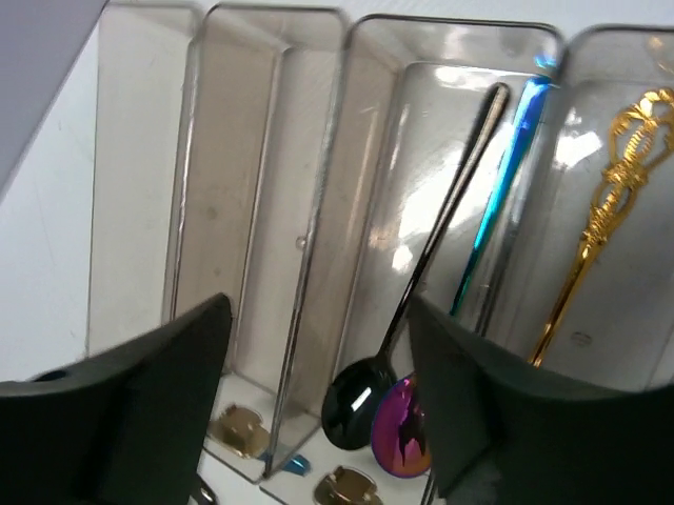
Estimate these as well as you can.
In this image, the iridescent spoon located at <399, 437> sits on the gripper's right.
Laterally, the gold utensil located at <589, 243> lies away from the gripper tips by twelve centimetres right.
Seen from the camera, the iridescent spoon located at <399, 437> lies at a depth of twenty-one centimetres.
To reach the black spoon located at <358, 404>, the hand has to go right.
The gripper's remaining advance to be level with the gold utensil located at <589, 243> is four centimetres.
